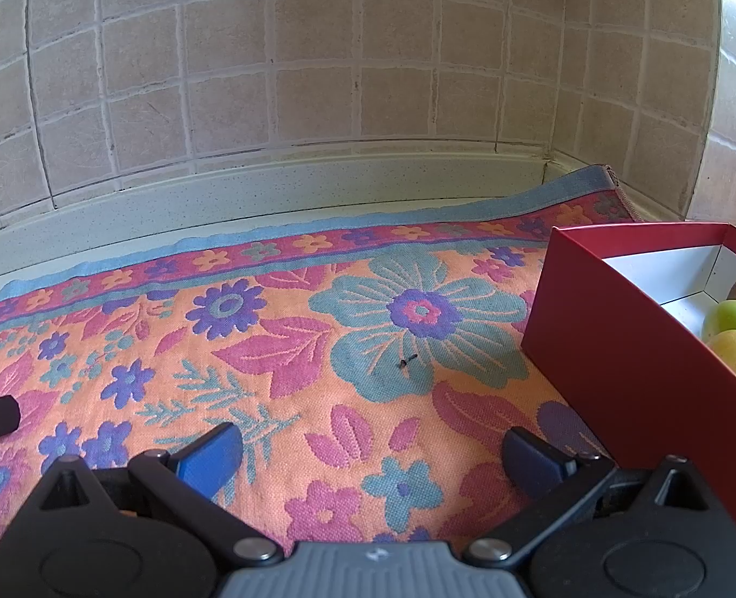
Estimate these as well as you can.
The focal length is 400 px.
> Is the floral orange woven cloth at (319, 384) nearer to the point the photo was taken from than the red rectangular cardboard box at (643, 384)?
no
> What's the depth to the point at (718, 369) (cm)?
8.9
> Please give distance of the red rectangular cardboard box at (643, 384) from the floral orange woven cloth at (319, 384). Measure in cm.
13.7
